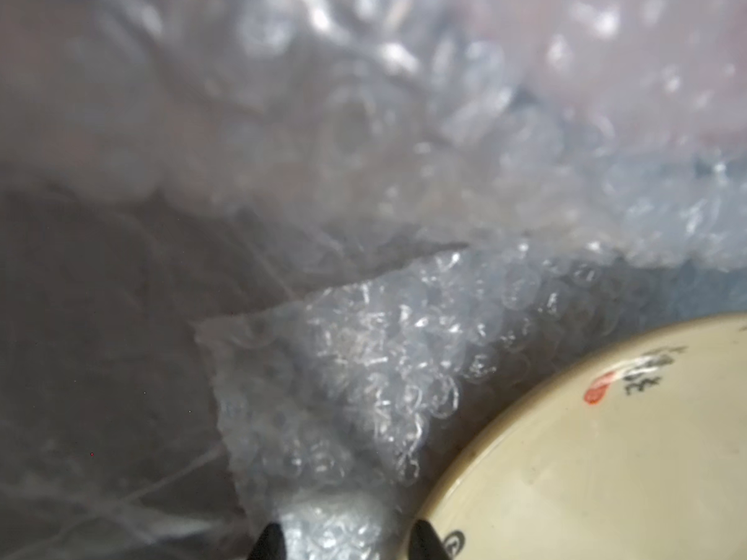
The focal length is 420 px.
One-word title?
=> Unpacking
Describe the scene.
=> A round cream-coloured dish with small dark and red markings near its rim sits at the lower right. Crumpled clear bubble wrap lies beside it and fills the blurry upper part of the view. At the left is a dark grey area with what looks like thin, shiny plastic, and two dark gripper tips show at the bottom edge.
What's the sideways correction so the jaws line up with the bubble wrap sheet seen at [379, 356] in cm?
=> Right 0.6 cm
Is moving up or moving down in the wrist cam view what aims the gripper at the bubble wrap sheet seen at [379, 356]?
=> Up
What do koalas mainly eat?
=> Eucalyptus leaves
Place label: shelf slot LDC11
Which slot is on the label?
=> The label says slot LDC11.
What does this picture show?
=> It shows a cream-coloured round dish with small red and dark markings, next to pieces of clear bubble wrap.
